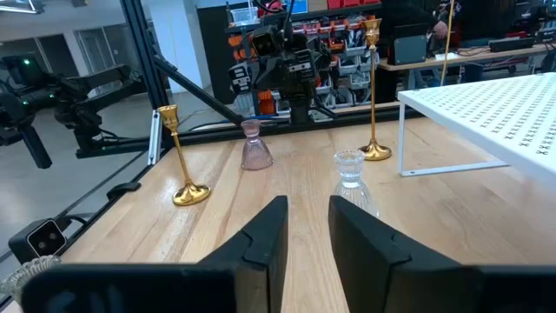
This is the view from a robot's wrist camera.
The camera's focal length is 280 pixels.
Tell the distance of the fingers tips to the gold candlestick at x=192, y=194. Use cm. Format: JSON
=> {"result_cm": 40.6}
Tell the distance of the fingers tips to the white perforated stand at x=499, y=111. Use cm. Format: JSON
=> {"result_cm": 28.5}
